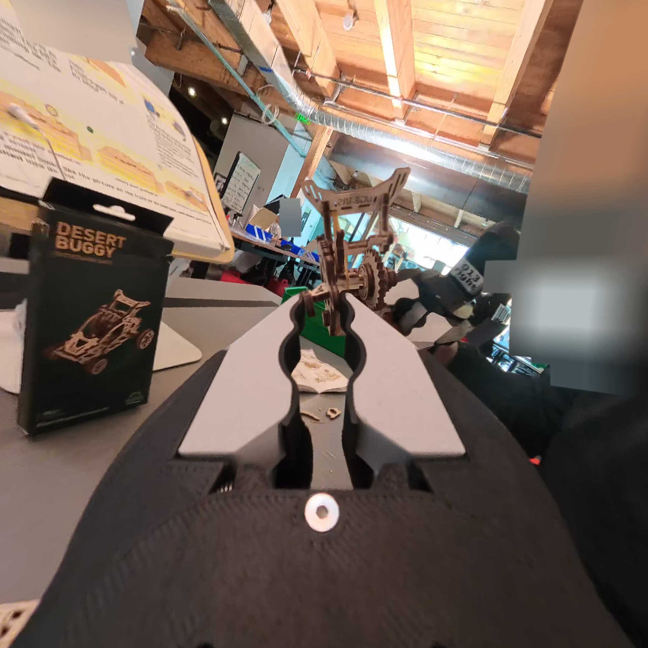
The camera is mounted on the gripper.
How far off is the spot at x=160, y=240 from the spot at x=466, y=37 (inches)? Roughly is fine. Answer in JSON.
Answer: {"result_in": 162}
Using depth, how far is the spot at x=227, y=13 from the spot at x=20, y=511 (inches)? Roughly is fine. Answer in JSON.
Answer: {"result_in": 170}
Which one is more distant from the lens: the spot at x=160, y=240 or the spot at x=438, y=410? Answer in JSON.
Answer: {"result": "spot at x=160, y=240"}
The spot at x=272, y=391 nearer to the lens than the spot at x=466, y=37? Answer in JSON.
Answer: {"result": true}
